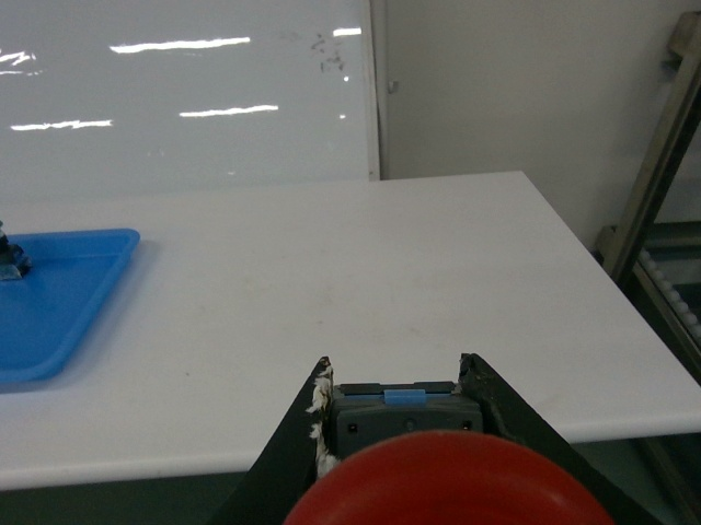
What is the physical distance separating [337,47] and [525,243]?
0.425 meters

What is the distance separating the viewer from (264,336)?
1.603ft

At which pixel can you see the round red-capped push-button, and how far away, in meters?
(448, 481), 0.060 meters

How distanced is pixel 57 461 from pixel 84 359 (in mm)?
114

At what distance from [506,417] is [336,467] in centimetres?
3.1

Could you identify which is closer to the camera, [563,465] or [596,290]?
[563,465]

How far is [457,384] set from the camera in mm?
99

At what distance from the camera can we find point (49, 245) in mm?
603

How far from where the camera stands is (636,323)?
487 mm

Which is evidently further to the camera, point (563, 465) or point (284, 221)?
point (284, 221)

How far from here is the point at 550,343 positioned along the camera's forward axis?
0.469 m

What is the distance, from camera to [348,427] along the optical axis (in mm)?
83

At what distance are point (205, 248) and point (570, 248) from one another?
50.3cm

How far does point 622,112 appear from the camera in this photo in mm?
1052

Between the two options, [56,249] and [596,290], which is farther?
[56,249]

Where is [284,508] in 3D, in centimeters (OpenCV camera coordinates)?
(-1.1, 3.2, 6.1)

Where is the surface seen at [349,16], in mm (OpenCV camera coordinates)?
(-18, -408, 687)

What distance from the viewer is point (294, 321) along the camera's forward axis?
0.507m
